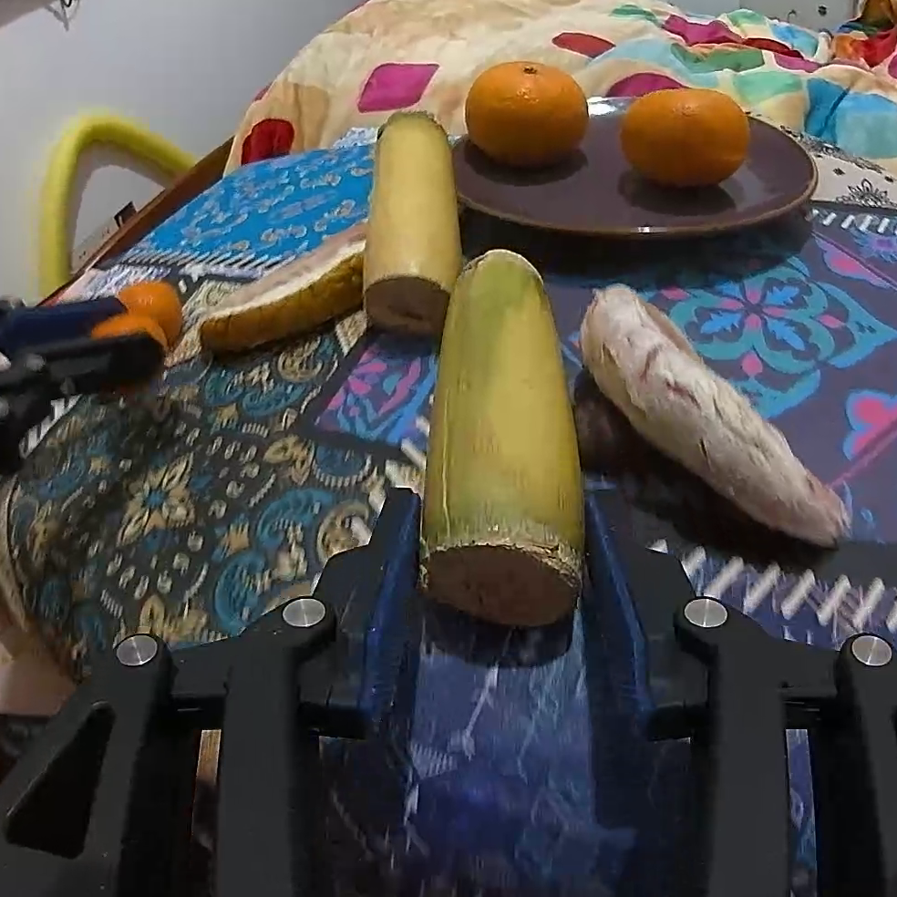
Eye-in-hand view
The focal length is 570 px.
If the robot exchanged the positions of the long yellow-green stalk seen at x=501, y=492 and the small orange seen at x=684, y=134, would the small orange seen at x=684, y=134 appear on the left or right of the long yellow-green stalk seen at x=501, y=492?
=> left
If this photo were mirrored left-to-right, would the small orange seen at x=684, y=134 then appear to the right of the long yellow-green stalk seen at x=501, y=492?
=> no
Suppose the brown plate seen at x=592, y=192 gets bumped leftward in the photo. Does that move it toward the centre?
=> yes
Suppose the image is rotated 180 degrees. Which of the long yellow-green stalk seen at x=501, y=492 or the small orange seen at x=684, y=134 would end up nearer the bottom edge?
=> the small orange
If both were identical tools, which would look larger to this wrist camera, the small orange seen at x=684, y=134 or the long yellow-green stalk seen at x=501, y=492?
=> the long yellow-green stalk
